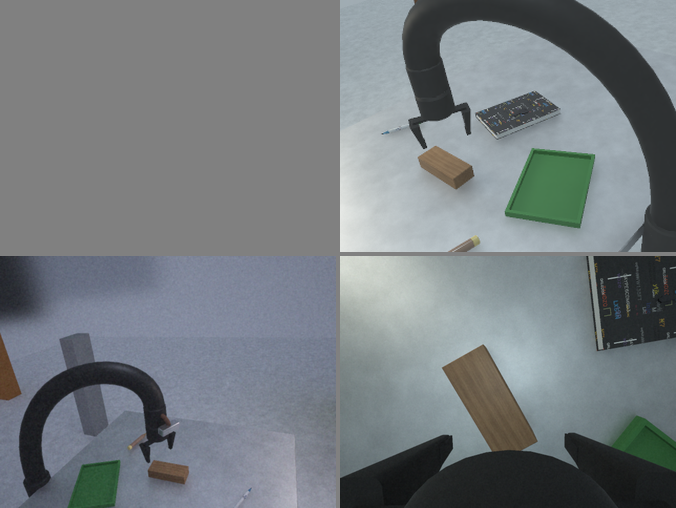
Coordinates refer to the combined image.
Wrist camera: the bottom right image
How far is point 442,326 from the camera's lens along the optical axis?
0.685ft

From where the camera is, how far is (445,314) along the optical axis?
207 mm

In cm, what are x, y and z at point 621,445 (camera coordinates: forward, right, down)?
(22.0, 16.0, 9.0)

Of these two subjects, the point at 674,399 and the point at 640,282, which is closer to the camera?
the point at 640,282

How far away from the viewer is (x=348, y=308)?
0.667ft

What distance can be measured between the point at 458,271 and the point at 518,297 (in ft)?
0.28

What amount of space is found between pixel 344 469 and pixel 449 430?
0.532 ft

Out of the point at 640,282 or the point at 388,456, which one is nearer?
the point at 640,282

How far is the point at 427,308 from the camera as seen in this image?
20.6cm

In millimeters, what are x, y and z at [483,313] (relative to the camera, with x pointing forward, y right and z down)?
(209, -33, -92)

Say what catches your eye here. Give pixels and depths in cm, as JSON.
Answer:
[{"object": "block", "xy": [489, 401], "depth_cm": 18.6}, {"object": "book", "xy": [632, 299], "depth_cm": 19.7}]

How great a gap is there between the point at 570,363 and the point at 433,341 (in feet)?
0.62

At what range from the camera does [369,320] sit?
0.20m

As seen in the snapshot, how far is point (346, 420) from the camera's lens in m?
0.22

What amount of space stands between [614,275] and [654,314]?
7.2 cm

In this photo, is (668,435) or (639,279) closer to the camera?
(639,279)

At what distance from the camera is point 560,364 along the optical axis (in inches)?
8.59

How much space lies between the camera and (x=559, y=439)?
0.23 m
